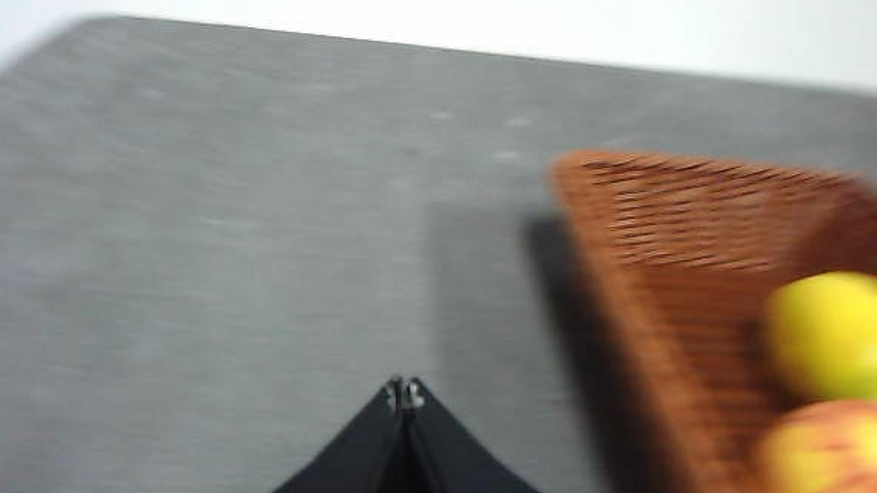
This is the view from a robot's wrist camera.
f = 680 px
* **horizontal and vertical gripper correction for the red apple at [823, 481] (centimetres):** right by 13.5, down by 7.2
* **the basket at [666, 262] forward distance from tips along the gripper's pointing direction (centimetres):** 25.3
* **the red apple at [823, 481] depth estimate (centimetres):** 22.2
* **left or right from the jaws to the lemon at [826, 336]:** right
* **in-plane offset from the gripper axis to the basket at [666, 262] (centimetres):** right by 14.9, down by 6.5
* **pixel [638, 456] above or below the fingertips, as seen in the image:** below
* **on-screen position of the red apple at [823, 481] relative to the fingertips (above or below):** below
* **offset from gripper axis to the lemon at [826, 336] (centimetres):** right by 17.1, down by 5.4
